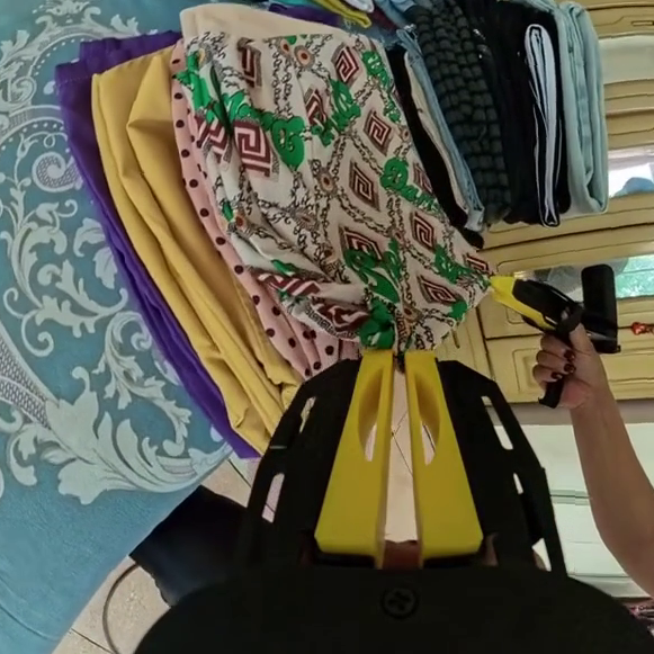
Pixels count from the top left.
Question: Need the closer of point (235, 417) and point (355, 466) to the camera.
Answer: Looking at point (235, 417) and point (355, 466), the camera sits closer to point (355, 466).

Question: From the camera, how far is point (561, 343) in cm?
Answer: In camera coordinates, point (561, 343) has a depth of 28.3 centimetres.

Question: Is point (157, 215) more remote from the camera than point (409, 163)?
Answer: No

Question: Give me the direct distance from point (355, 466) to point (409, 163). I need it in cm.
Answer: The vector from point (355, 466) to point (409, 163) has a length of 36.8 centimetres.

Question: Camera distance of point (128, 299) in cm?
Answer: In camera coordinates, point (128, 299) has a depth of 20.6 centimetres.

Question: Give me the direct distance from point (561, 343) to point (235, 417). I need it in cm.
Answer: Point (561, 343) and point (235, 417) are 33.0 centimetres apart.

